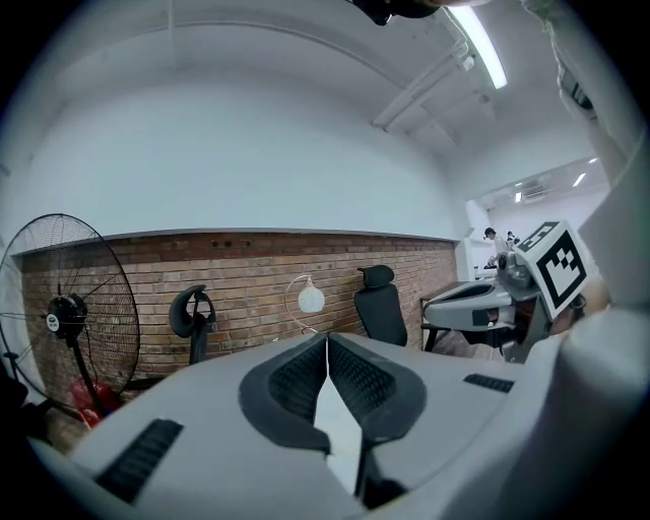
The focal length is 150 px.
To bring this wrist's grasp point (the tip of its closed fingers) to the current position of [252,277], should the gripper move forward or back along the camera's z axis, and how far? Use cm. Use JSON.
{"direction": "forward", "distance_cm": 72.3}

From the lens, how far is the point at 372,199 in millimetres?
1159

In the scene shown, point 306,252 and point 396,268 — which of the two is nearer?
point 306,252

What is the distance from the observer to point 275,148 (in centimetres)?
83.8

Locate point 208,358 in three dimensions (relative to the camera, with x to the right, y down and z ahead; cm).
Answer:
(-66.2, 55.8, 64.5)

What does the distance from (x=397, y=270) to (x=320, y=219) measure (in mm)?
937

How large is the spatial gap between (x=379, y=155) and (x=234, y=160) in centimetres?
129.7

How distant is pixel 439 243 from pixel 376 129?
1.720 meters

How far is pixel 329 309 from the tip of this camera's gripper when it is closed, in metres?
0.966

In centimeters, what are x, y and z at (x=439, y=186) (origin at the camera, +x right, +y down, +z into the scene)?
(177.1, -114.6, 195.1)

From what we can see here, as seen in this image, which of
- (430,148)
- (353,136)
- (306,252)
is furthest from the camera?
(430,148)

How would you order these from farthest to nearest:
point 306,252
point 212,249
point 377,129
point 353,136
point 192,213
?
point 377,129
point 353,136
point 306,252
point 212,249
point 192,213

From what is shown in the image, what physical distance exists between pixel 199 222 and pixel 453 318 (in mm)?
943

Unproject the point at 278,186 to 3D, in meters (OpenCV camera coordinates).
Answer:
(-0.279, -0.427, 0.826)

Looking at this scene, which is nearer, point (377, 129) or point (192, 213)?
point (192, 213)

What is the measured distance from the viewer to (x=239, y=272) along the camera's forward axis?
0.804 metres

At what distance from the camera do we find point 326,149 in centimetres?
101.9

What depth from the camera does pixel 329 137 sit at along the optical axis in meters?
1.050

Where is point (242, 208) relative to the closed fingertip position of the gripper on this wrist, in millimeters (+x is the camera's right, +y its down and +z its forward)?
(-450, -319, 614)

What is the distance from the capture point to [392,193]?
1303mm

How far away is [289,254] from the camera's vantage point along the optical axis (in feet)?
3.129

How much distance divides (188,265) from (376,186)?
1462mm

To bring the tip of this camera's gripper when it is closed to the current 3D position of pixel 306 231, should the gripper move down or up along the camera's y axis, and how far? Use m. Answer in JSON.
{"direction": "up", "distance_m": 0.227}

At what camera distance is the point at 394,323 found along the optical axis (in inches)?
40.00

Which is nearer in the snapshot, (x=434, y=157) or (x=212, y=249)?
(x=212, y=249)

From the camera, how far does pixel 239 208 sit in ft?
2.352

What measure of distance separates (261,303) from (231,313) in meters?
0.183
